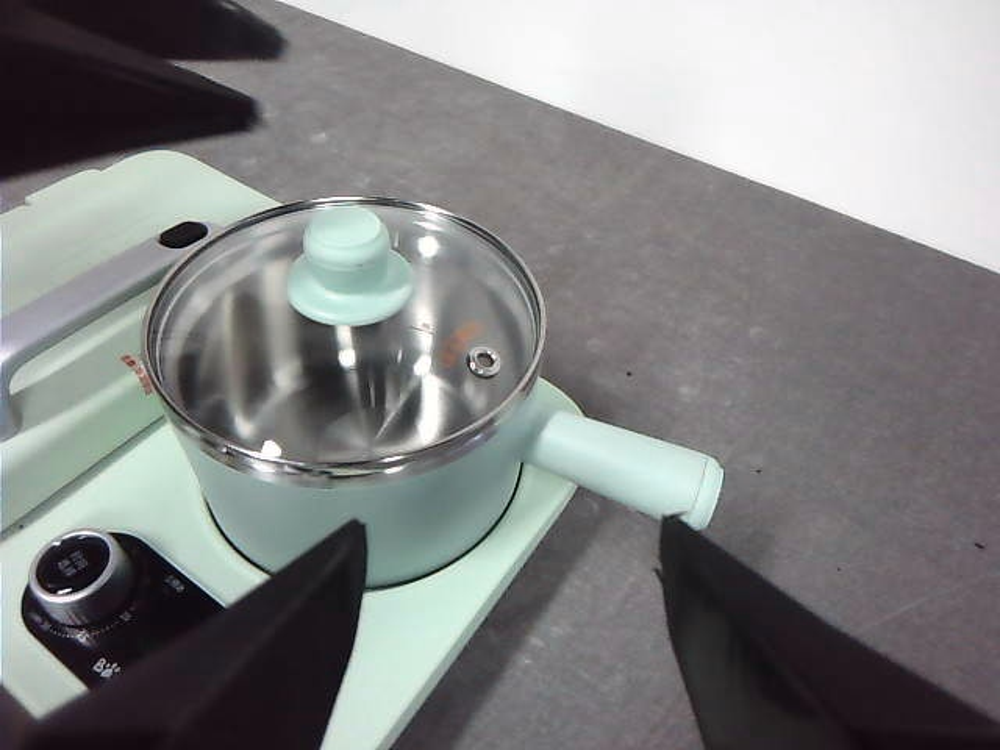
quick check: the mint-green small steamer near <391, 499> left or right of the tool tip
Answer: left
In gripper-forward terms, how far away is the mint-green small steamer near <391, 499> from the tips? Answer in centimeters.
Answer: 11.5 cm
